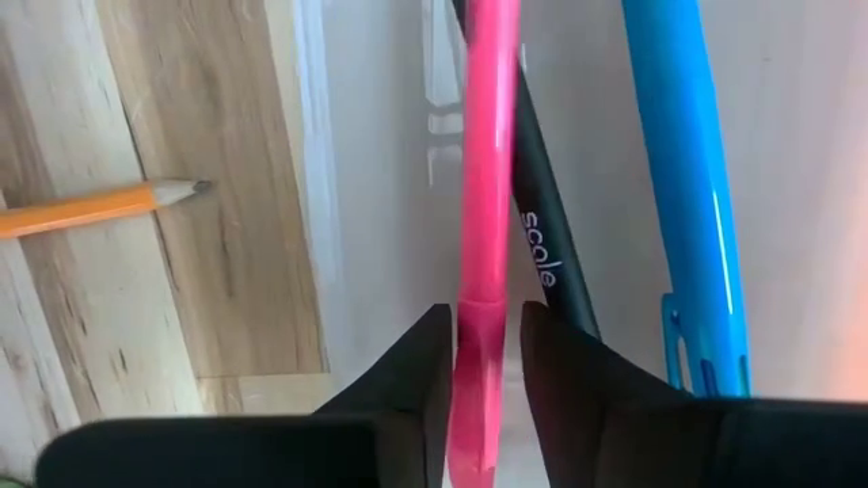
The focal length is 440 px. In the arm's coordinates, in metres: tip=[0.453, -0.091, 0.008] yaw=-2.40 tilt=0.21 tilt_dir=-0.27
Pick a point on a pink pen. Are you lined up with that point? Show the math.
Pink pen: pixel (490, 161)
Where the gripper would land: (484, 319)
Offset right in the image: about 0.000 m
Offset up in the image: about 0.039 m
Image right, in the arm's axes = (cos(yaw), sin(yaw)) = (cos(-2.40), sin(-2.40)) = (-0.737, -0.675)
Image up, in the arm's axes = (-sin(yaw), cos(yaw)) = (0.675, -0.737)
Move = offset right * image right + offset up * image up = 0.000 * (-0.737, -0.675) + 0.039 * (0.675, -0.737) = (0.026, -0.029) m
Target = tip + move = (0.453, -0.091) + (0.026, -0.029) = (0.479, -0.120) m
Distance to move = sqrt(0.026^2 + (-0.029)^2) = 0.039 m
Lined up (within 0.02 m)? 0.039 >= 0.02, so no
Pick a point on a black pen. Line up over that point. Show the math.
Black pen: pixel (544, 258)
Where the gripper would land: (484, 319)
Offset right in the image: about 0.013 m
Offset up in the image: about 0.018 m
Image right, in the arm's axes = (cos(yaw), sin(yaw)) = (cos(-2.40), sin(-2.40)) = (-0.737, -0.675)
Image up, in the arm's axes = (-sin(yaw), cos(yaw)) = (0.675, -0.737)
Move = offset right * image right + offset up * image up = 0.013 * (-0.737, -0.675) + 0.018 * (0.675, -0.737) = (0.003, -0.022) m
Target = tip + move = (0.453, -0.091) + (0.003, -0.022) = (0.456, -0.113) m
Distance to move = sqrt(0.003^2 + (-0.022)^2) = 0.022 m
Lined up before moving (within 0.02 m)? 0.022 >= 0.02, so no
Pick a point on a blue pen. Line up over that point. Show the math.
Blue pen: pixel (678, 161)
Where the gripper would land: (484, 319)
Offset right in the image: about 0.037 m
Offset up in the image: about 0.039 m
Image right, in the arm's axes = (cos(yaw), sin(yaw)) = (cos(-2.40), sin(-2.40)) = (-0.737, -0.675)
Image up, in the arm's axes = (-sin(yaw), cos(yaw)) = (0.675, -0.737)
Move = offset right * image right + offset up * image up = 0.037 * (-0.737, -0.675) + 0.039 * (0.675, -0.737) = (-0.001, -0.054) m
Target = tip + move = (0.453, -0.091) + (-0.001, -0.054) = (0.452, -0.145) m
Distance to move = sqrt((-0.001)^2 + (-0.054)^2) = 0.054 m
Lined up before moving (within 0.02 m)? 0.054 >= 0.02, so no
